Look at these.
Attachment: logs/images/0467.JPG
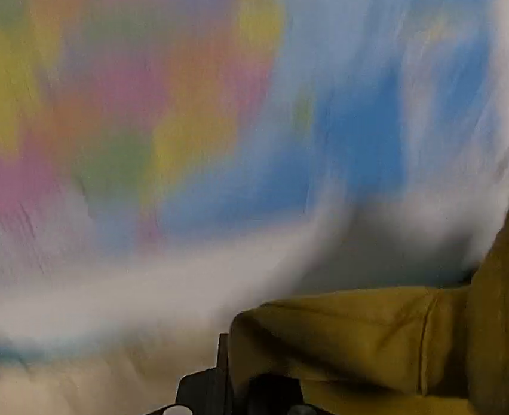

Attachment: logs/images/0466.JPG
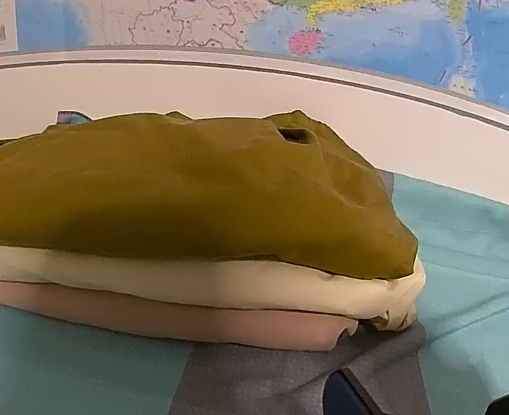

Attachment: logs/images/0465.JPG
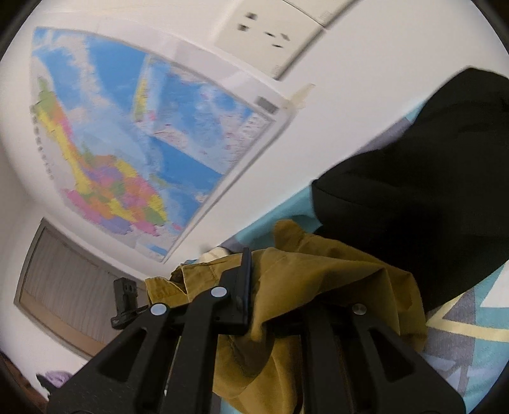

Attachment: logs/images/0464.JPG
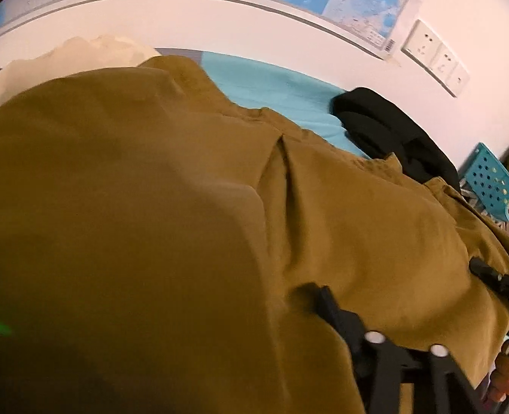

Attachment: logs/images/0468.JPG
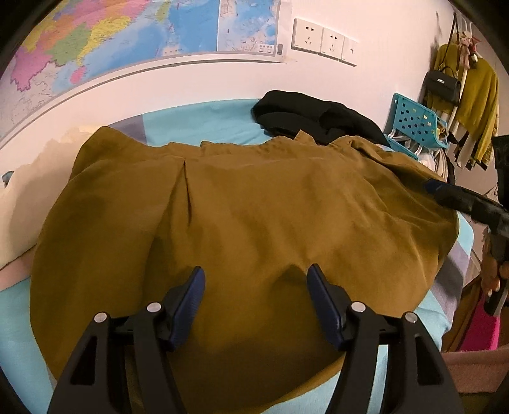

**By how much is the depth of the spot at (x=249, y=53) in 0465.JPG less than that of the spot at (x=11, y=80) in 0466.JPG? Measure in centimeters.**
30.4

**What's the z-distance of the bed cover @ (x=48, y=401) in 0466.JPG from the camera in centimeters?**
19.2

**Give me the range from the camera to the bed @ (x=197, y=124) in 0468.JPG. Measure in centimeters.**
35.6

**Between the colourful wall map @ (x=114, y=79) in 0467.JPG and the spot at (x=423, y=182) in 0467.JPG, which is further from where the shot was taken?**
spot at (x=423, y=182) in 0467.JPG

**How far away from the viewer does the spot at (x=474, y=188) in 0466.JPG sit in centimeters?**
46.6

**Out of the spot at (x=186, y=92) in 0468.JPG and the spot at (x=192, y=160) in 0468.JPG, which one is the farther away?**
spot at (x=186, y=92) in 0468.JPG

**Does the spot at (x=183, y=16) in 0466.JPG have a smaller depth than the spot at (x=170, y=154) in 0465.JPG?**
no

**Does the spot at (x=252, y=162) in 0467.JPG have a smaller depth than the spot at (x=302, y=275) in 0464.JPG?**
no

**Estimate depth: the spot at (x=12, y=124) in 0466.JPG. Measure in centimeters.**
49.5

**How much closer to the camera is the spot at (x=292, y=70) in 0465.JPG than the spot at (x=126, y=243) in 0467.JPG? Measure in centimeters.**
18.5

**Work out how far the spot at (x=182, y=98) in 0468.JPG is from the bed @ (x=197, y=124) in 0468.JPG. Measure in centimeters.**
6.8

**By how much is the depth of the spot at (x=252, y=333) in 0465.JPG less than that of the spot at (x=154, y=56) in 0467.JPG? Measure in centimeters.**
22.0

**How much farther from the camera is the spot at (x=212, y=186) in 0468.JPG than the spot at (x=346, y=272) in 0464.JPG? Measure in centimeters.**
5.9

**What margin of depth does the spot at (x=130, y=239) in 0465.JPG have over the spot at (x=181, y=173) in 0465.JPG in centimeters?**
39.5

